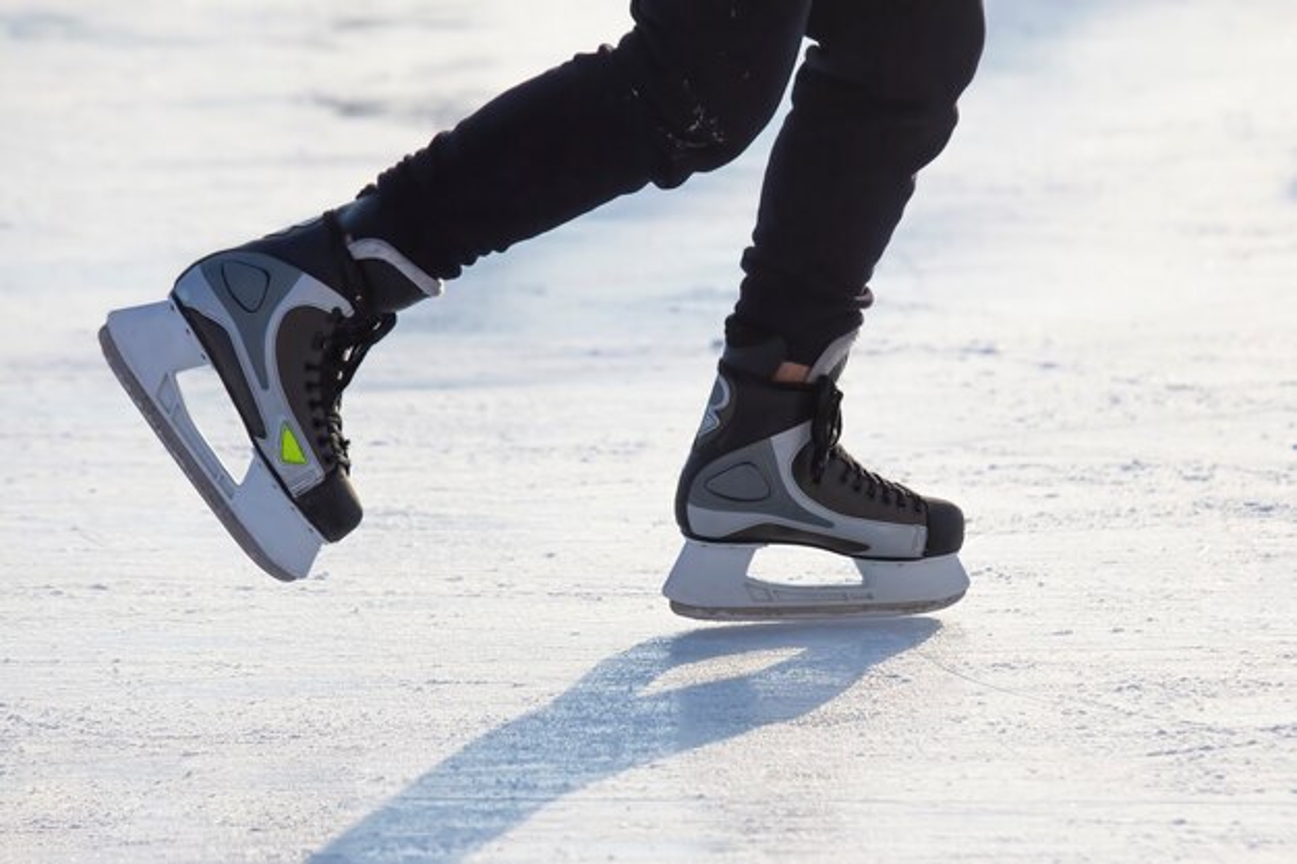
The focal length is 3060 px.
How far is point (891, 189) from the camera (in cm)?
290.9
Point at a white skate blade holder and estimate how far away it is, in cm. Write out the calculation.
Position in the image: (765, 601)
Edge pixels: (664, 585), (966, 589)
Apparent size = √((966 - 664)² + (589 - 585)²) = 302 px
Real size ≈ 29.4 cm
Depth = focal length × real size / apparent size = 3060 × 29.4 / 302 = 297.9 cm
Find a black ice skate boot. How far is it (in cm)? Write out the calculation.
Position in the image: (274, 369)
Edge pixels: (237, 539), (307, 224)
Apparent size = √((307 - 237)² + (539 - 224)²) = 323 px
Real size ≈ 29.6 cm
Depth = focal length × real size / apparent size = 3060 × 29.6 / 323 = 280.4 cm
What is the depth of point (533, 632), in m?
2.86
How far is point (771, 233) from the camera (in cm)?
291.5
